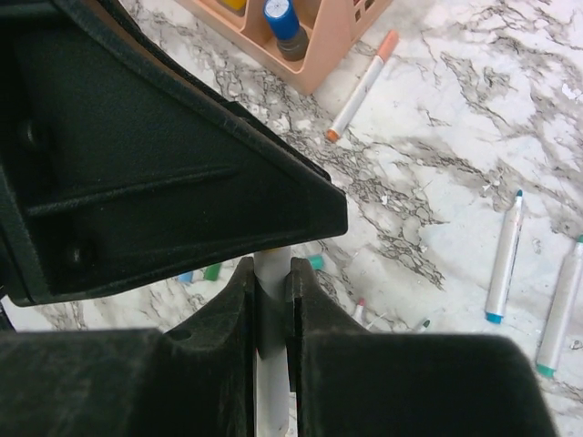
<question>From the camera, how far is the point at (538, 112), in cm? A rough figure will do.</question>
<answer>about 31 centimetres</answer>
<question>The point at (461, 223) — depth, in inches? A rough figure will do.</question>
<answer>about 12 inches</answer>
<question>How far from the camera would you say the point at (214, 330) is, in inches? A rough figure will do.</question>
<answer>about 3 inches</answer>
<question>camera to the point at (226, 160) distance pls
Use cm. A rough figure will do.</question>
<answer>about 9 centimetres</answer>
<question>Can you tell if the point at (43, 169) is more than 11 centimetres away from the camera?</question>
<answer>no</answer>
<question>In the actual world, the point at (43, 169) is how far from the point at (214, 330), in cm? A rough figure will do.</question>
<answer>about 5 centimetres</answer>
